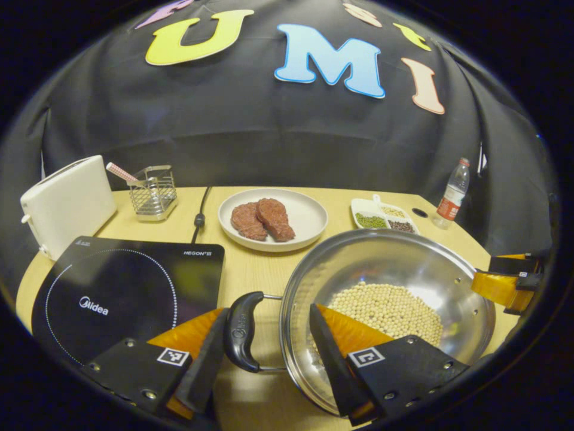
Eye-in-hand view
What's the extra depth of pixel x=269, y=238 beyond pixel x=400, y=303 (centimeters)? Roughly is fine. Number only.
14
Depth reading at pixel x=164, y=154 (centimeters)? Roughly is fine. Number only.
46
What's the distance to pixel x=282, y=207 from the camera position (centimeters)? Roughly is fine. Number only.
40
